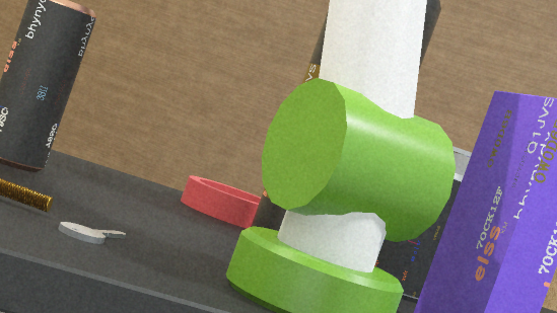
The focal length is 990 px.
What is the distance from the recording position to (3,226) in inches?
20.68

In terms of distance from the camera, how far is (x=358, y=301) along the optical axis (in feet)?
1.81

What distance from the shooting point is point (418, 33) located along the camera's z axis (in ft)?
1.97

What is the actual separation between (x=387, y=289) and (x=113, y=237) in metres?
0.17

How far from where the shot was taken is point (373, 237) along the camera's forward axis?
1.894 feet

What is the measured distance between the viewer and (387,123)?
0.56 m

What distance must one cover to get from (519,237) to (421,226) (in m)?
0.07

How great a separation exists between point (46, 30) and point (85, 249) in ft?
0.86

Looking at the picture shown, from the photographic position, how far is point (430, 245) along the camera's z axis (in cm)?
79.3

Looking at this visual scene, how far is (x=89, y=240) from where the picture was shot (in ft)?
1.85

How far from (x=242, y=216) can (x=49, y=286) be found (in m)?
0.42

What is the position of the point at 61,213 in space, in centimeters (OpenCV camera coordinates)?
(-13.8, 3.6, 63.0)

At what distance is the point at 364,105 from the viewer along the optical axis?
56.1 centimetres

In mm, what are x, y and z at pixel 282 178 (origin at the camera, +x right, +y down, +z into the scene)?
(2, 13, 579)
